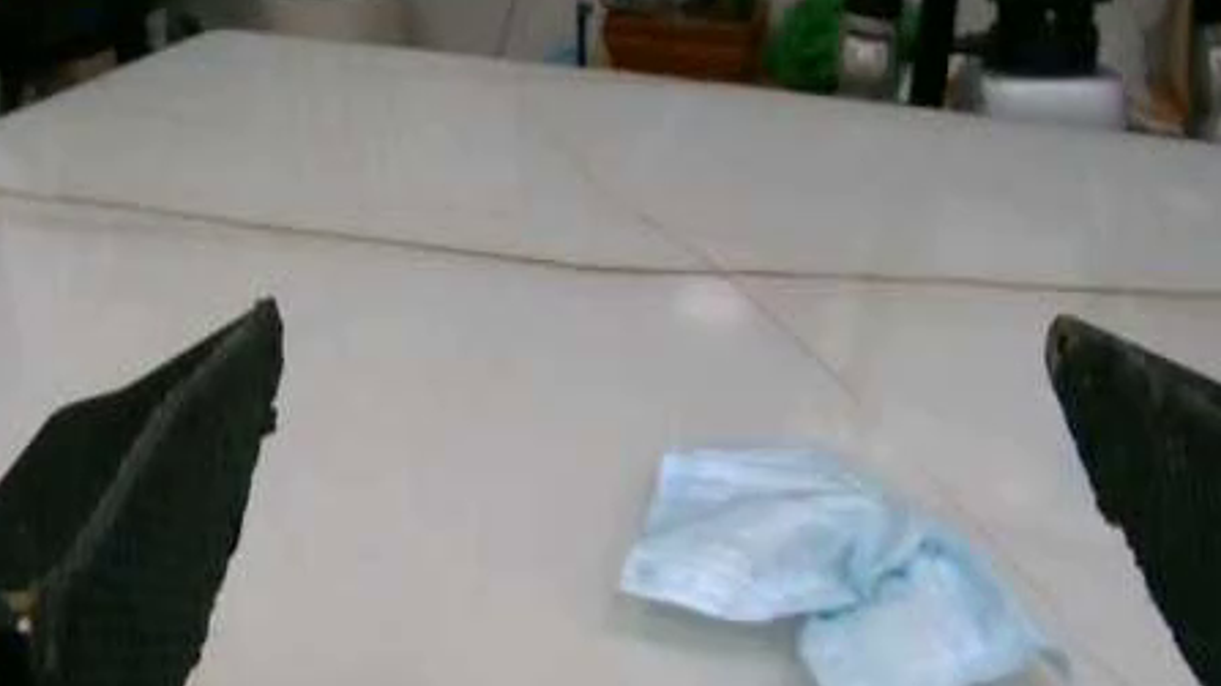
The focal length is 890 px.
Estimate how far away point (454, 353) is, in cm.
47.1
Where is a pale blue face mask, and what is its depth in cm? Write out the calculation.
Pixel: (755, 534)
Edge pixels: (802, 653), (898, 501)
Size in pixels = sqrt((898 - 802)^2 + (653 - 501)^2) = 180 px
Physical size ≈ 6.5 cm
Depth = focal length * physical size / size in pixels = 890 * 6.5 / 180 = 32.1 cm
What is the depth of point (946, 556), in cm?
31.8
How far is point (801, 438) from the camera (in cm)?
40.7
